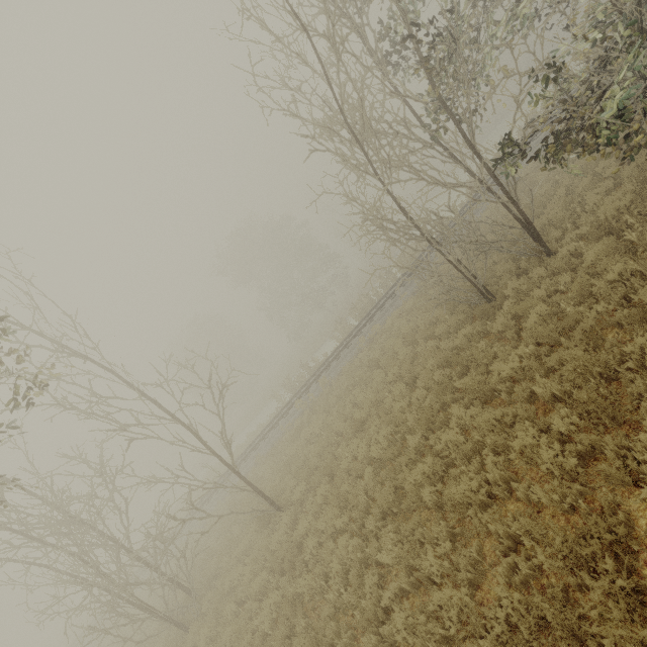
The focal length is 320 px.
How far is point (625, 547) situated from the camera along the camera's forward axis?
3.62 metres

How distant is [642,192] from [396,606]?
9.70 m

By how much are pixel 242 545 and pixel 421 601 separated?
856cm

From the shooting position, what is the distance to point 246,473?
19297mm

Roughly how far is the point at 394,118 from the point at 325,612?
36.5ft

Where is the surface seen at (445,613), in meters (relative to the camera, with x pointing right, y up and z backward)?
(1.67, -3.98, -4.44)

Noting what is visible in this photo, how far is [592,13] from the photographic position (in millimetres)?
6527

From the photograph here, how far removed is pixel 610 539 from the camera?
347 cm

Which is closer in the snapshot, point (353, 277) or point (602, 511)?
point (602, 511)

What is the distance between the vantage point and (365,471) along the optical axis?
845 cm

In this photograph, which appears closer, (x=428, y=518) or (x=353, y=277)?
(x=428, y=518)

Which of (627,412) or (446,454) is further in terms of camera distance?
(446,454)

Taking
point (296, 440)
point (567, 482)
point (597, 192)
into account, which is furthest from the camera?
point (296, 440)

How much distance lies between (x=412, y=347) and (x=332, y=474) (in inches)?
219

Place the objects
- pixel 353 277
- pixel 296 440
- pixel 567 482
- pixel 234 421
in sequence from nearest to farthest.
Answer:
pixel 567 482 → pixel 296 440 → pixel 234 421 → pixel 353 277

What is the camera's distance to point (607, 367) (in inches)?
201

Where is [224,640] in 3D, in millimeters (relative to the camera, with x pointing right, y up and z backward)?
(-2578, -8289, -8461)

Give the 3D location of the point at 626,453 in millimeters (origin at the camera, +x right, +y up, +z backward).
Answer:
(3886, -1667, -4152)

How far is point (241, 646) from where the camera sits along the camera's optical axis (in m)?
7.47
